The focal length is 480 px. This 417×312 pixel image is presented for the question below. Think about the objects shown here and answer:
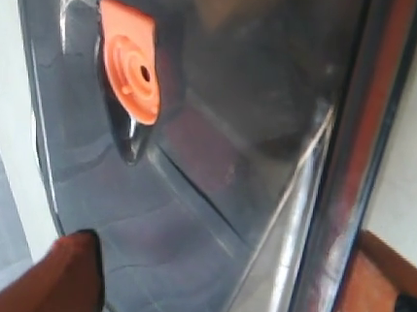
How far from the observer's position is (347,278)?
11.2 centimetres

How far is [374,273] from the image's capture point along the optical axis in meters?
0.10

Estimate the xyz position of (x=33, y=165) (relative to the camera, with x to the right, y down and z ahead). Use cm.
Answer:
(-17.7, 0.9, 49.1)

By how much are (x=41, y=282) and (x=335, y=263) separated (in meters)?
0.07

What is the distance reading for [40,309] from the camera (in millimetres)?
84

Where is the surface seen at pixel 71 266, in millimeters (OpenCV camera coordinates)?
(-28, 22, 98)

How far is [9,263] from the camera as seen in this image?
2.197 ft

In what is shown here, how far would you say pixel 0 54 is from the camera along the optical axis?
1.515 feet

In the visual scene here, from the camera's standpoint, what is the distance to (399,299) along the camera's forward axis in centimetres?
8.6

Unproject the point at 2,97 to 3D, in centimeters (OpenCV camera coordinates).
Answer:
(-21.2, -6.1, 49.7)

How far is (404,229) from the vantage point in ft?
0.59

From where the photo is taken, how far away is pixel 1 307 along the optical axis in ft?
0.27

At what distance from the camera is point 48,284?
3.55 inches
